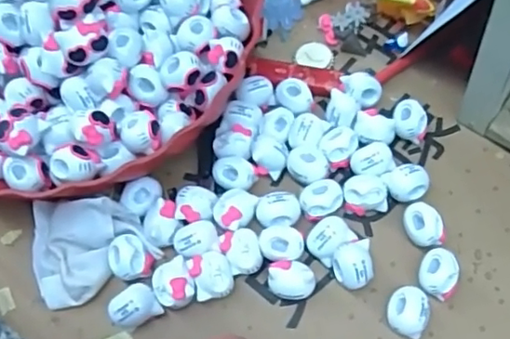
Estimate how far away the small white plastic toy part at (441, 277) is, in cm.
32.1
